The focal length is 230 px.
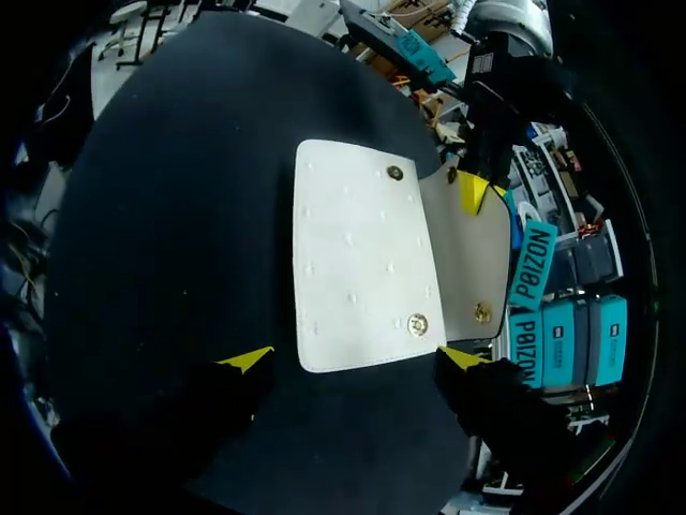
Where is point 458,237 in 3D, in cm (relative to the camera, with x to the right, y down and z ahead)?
(10.1, -2.8, 20.5)

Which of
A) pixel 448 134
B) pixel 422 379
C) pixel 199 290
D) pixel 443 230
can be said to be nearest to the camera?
pixel 199 290

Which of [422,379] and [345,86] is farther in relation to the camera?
[345,86]

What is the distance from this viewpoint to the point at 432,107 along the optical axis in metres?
2.73

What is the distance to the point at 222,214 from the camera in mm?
176

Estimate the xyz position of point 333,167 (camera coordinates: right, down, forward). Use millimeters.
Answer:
(-20, -90, 194)

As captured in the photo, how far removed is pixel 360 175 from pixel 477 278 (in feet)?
0.47

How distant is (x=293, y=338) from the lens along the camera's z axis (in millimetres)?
198

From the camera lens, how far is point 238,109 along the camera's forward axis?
0.20 meters

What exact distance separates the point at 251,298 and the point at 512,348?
1.00 meters

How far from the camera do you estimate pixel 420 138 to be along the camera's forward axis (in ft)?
1.68

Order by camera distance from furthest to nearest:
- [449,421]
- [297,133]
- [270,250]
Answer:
[449,421], [297,133], [270,250]

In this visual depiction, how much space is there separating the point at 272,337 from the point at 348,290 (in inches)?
3.26

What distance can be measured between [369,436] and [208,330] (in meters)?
0.22

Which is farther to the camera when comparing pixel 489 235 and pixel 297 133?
pixel 297 133

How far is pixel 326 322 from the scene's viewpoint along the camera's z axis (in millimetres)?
159

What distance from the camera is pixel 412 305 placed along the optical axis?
0.607 ft

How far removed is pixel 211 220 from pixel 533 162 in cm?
302.8

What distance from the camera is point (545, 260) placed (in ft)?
2.15

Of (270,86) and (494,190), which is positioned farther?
(270,86)

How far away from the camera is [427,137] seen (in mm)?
552

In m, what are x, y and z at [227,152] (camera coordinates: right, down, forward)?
(-0.131, -0.117, 0.185)

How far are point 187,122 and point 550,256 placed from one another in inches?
41.60
